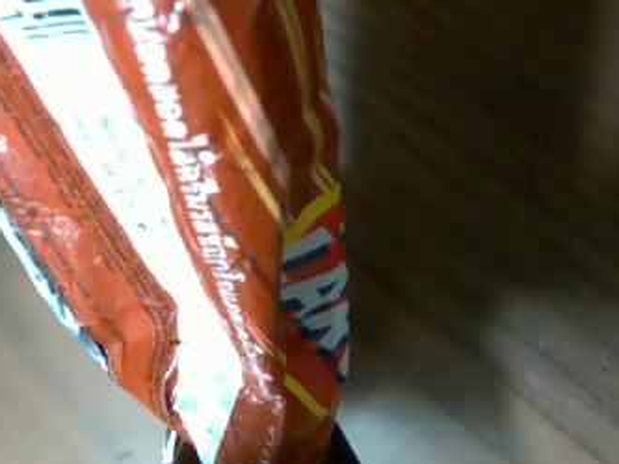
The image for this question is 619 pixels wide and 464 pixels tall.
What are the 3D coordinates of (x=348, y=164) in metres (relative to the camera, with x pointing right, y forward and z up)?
(0.006, 0.104, 0.011)

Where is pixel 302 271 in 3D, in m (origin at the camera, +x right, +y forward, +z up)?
(-0.001, 0.063, -0.004)

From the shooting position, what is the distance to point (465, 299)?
0.10 metres

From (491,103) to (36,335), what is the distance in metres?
0.12

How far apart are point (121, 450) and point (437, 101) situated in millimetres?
115

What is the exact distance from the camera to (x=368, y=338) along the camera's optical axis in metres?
0.11

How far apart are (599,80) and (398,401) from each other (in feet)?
0.21

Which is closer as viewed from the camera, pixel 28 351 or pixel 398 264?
pixel 398 264

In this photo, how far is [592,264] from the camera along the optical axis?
0.09 m

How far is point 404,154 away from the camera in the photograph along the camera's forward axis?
0.330 ft

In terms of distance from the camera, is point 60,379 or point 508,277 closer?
point 508,277

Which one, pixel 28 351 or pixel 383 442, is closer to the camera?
pixel 383 442

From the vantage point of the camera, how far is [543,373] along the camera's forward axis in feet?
0.33

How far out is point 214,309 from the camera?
2.39 inches

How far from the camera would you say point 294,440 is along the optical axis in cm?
6.6

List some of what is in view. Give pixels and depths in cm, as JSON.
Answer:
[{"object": "crumpled red foil", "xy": [201, 205], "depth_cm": 5.5}]

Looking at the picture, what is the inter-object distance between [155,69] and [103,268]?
1.30 inches

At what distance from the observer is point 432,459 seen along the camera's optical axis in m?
0.11
